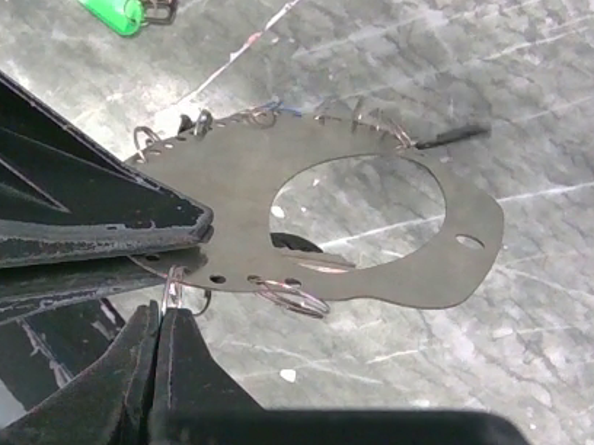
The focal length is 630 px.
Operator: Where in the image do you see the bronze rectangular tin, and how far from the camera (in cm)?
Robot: I don't see a bronze rectangular tin.
Operator: Are the camera and the spot at column 454, row 370 separated by more than 16 cm?
Robot: Yep
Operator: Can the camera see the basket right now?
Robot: Nope
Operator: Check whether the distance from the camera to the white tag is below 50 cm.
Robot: I can't answer that: there isn't a white tag in the photo.
